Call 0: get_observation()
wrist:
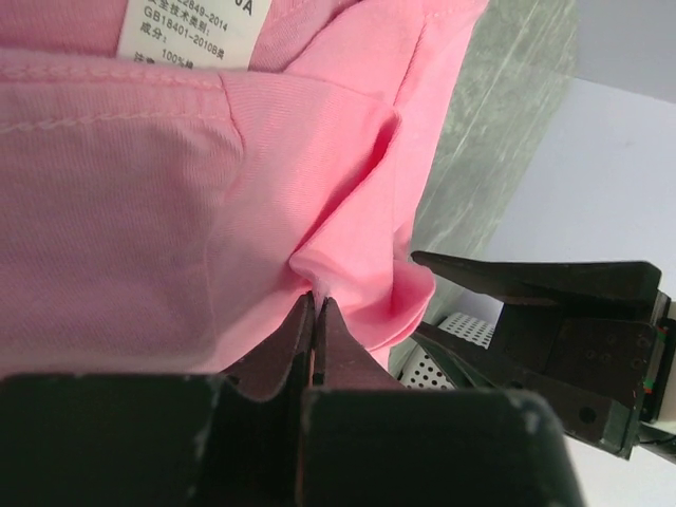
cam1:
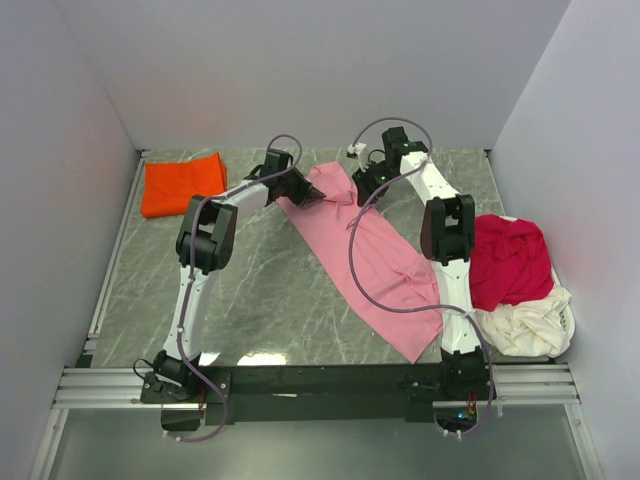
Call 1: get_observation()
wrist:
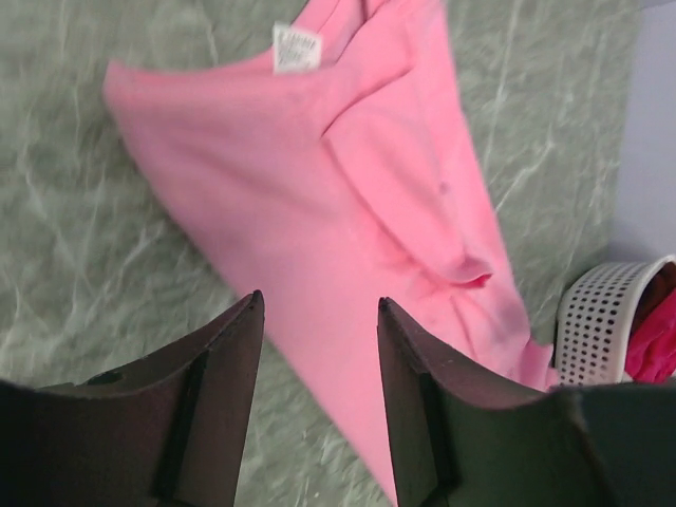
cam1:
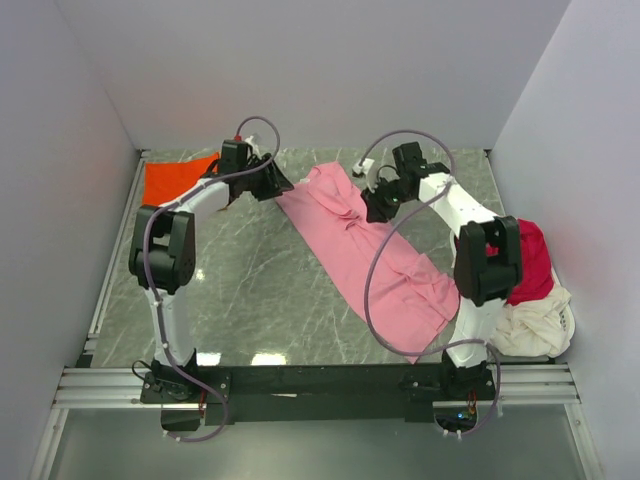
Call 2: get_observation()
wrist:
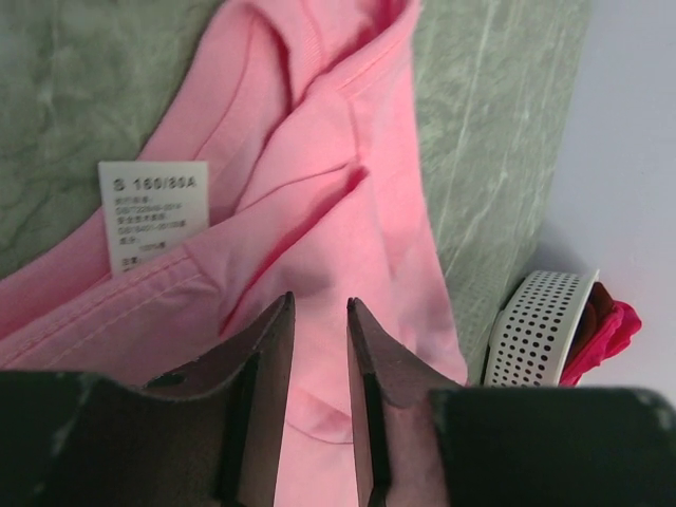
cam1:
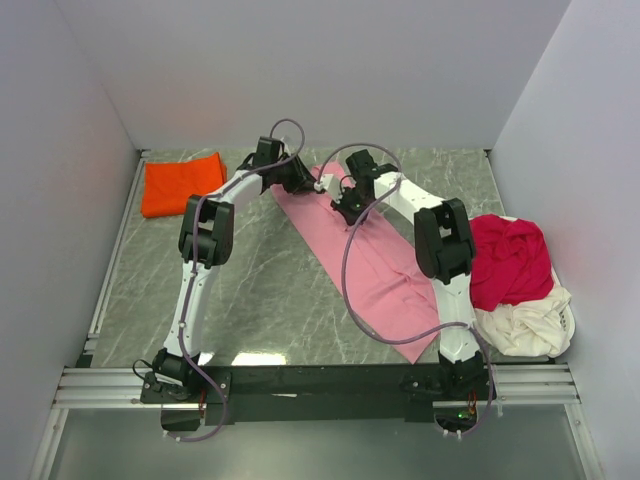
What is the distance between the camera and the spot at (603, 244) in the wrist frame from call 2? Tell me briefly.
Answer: Estimated at 600 millimeters.
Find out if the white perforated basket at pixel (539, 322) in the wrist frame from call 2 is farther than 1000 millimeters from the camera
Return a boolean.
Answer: False
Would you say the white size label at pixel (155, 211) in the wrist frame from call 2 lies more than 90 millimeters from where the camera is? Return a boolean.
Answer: True
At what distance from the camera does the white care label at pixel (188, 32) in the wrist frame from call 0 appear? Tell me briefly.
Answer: Roughly 83 millimeters.
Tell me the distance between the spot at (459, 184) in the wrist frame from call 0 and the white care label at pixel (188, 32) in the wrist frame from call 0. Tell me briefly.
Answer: Best guess: 278 millimeters.
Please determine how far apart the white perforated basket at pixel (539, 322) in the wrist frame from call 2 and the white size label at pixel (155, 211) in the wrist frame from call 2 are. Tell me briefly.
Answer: Straight line: 479 millimeters.
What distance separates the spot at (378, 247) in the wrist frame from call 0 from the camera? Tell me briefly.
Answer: Looks like 178 millimeters.
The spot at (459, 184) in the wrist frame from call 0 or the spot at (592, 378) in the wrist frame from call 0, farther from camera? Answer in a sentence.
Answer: I'd go with the spot at (459, 184) in the wrist frame from call 0.
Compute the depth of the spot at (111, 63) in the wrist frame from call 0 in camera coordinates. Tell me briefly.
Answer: About 68 millimeters from the camera.
